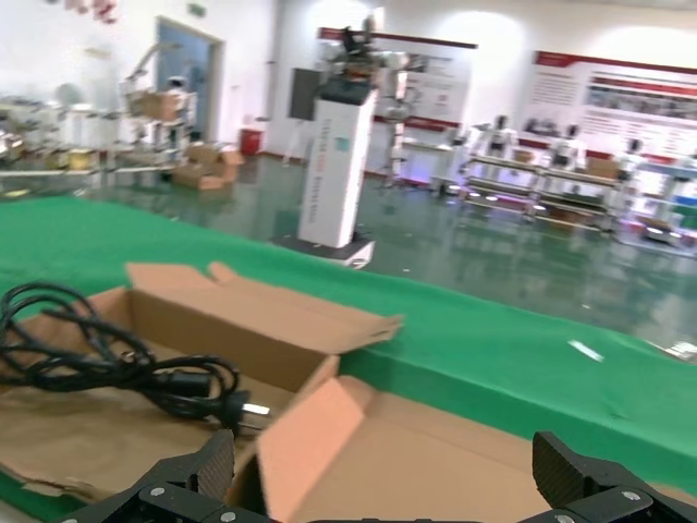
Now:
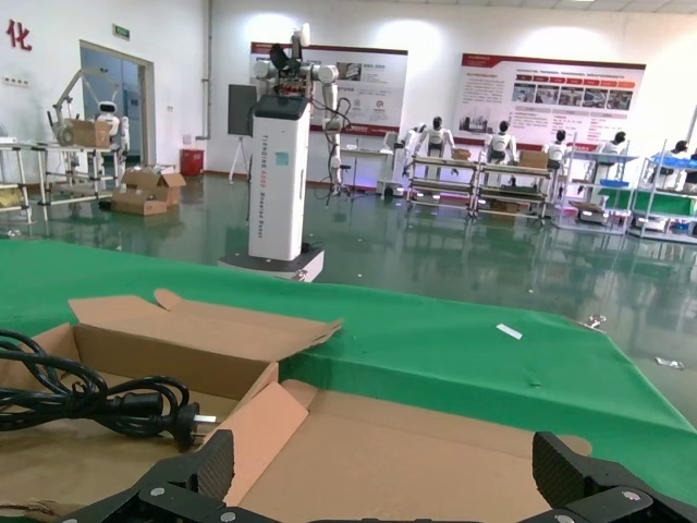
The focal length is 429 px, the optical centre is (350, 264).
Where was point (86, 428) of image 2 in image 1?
[132, 401]
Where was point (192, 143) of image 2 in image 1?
[252, 123]
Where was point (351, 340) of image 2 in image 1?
[409, 339]
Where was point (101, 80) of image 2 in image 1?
[174, 55]
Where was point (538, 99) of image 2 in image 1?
[614, 105]
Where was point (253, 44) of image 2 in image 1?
[321, 29]
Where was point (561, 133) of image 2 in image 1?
[634, 142]
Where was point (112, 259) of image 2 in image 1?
[170, 227]
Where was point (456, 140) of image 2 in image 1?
[520, 141]
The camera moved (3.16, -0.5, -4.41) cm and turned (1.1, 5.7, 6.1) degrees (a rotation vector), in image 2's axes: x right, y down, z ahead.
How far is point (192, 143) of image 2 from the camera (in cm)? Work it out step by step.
Match in image 1: (252, 123)
Lens distortion: small
Without the rotation = (252, 123) rotated by (-1.1, -5.7, -6.1) degrees = (192, 142)
Parallax in y = 142 - 143 = -1 px, too small to triangulate
Estimated depth ≈ 688.2 cm
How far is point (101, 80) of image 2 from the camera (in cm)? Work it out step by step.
Match in image 1: (174, 55)
Lens distortion: small
Without the rotation = (174, 55) rotated by (-1.1, -5.7, -6.1) degrees = (102, 78)
Parallax in y = 78 - 80 = -2 px, too small to triangulate
Estimated depth ≈ 543.5 cm
